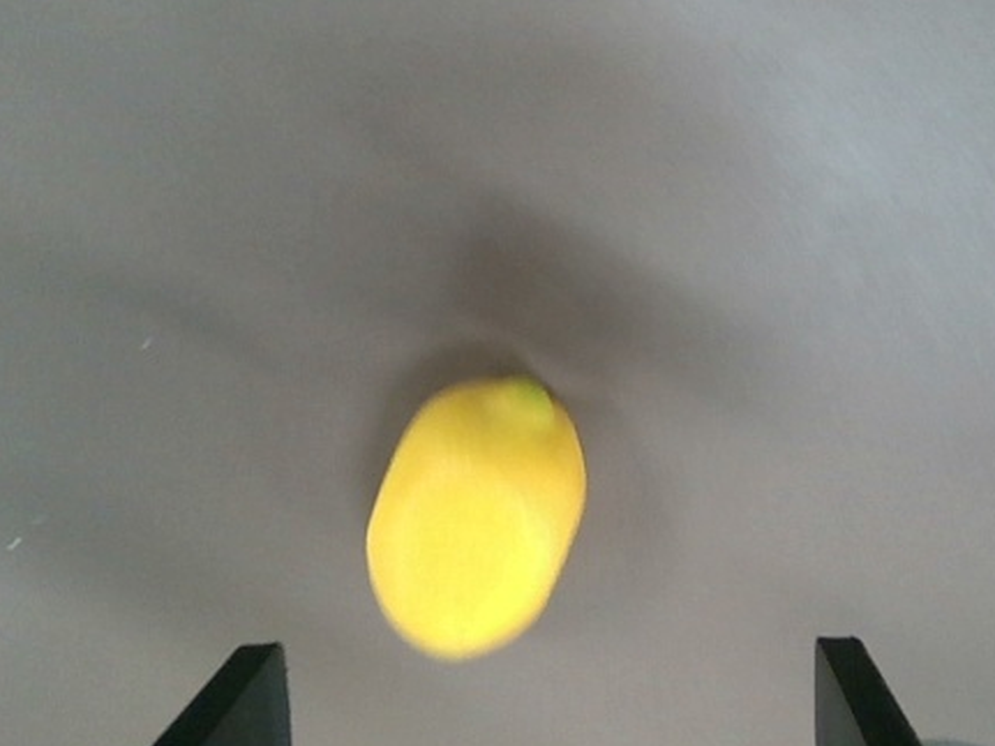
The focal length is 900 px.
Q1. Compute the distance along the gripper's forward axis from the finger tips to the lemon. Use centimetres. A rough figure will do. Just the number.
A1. 8

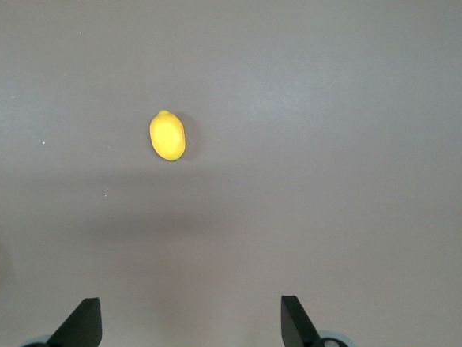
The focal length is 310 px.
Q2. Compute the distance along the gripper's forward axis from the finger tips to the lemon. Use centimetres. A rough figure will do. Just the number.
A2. 39

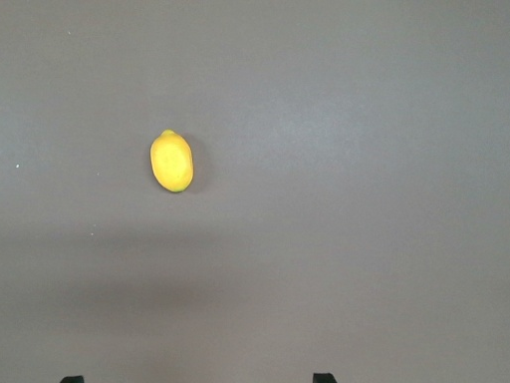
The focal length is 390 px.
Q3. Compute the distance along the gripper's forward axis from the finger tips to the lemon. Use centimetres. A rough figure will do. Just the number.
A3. 41

